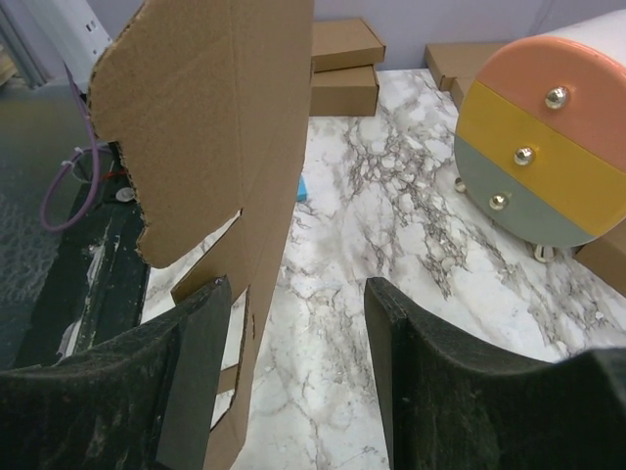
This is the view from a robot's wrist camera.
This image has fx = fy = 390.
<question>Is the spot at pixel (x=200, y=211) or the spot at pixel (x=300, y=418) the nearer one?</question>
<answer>spot at pixel (x=200, y=211)</answer>
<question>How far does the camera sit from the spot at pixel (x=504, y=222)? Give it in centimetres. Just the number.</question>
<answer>52.2</answer>
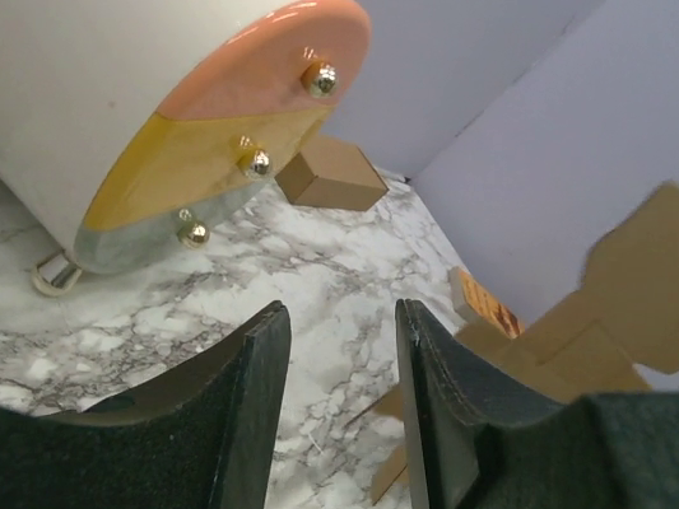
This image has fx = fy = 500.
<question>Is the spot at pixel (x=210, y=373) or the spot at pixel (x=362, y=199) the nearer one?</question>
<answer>spot at pixel (x=210, y=373)</answer>
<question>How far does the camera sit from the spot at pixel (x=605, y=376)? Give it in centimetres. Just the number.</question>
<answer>38.4</answer>
